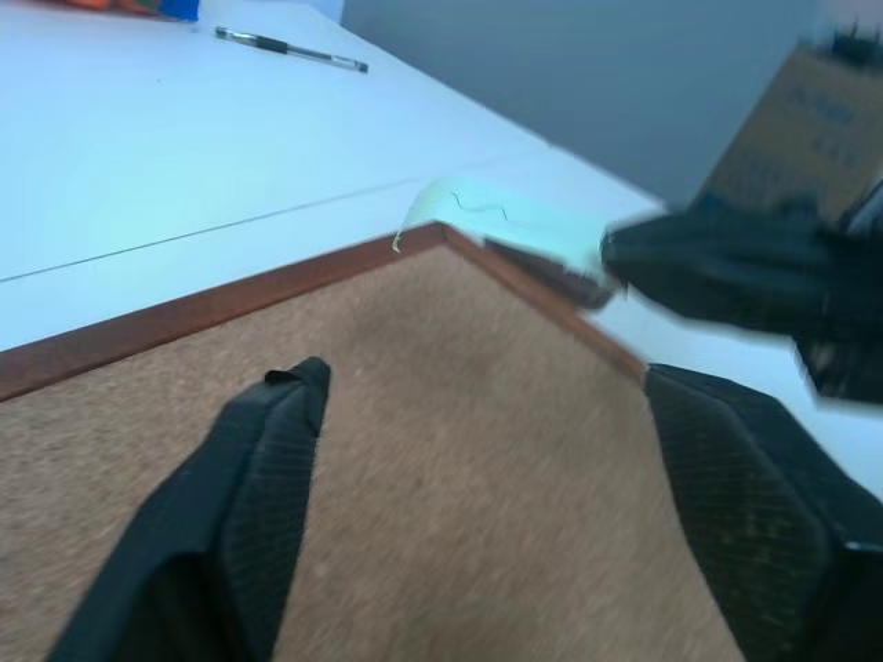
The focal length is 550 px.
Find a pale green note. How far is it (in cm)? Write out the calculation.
Location: (507, 217)
Opposite edges: (417, 197), (600, 248)
Apparent span = √((600 - 417)² + (248 - 197)²) = 190 px
Actual span ≈ 6.1 cm
Distance = focal length · actual span / apparent span = 550 · 6.1 / 190 = 17.7 cm
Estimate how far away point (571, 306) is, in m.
0.32
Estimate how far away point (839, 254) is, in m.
0.14
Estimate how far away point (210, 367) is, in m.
0.19
